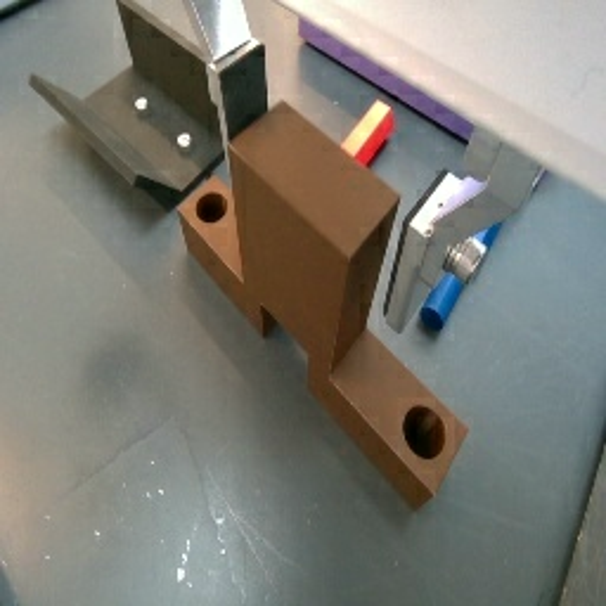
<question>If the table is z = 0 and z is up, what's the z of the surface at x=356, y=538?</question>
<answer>0.0 cm</answer>
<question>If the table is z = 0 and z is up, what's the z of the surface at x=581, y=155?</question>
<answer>15.4 cm</answer>
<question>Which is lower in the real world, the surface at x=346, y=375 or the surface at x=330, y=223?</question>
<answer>the surface at x=346, y=375</answer>
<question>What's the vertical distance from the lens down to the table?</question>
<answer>19.4 cm</answer>
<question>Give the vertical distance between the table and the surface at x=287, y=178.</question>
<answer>10.0 cm</answer>
